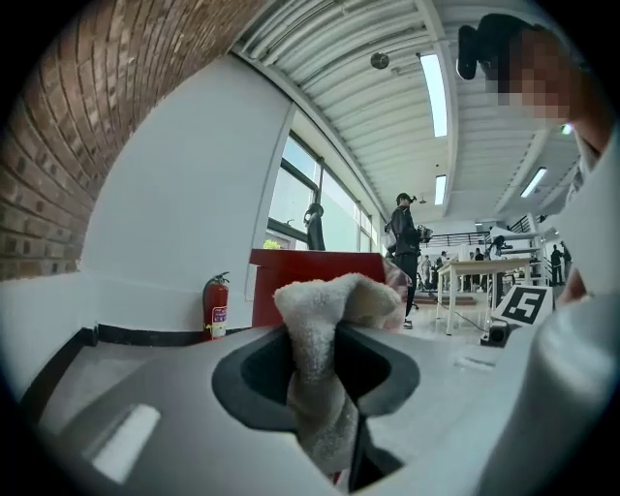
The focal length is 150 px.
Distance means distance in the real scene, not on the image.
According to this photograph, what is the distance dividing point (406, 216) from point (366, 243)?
2229 mm

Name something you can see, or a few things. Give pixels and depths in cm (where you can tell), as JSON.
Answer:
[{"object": "cloth", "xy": [325, 329], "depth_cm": 9.2}, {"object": "box", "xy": [282, 267]}]

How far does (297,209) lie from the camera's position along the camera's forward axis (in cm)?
189.6

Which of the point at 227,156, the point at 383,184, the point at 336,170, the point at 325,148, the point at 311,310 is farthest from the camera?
the point at 383,184

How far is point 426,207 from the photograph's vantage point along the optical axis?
3.658 meters

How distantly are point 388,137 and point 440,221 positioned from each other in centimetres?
358.7

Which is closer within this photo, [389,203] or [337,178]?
[337,178]

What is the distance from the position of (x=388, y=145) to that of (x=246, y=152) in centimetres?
247.5

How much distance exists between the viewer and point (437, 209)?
11.756 ft

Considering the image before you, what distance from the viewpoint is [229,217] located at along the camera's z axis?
0.924 meters

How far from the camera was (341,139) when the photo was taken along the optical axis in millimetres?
2142

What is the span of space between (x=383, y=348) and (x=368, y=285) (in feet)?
0.148

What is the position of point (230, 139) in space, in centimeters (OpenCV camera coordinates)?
(-63.5, -86.9, 89.7)

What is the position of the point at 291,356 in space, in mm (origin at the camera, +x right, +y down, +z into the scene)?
(-15, 76, 92)

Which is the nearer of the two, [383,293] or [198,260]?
[383,293]

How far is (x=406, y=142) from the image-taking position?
1948 millimetres

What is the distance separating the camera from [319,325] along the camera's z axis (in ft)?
0.300

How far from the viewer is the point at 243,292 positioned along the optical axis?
975 millimetres
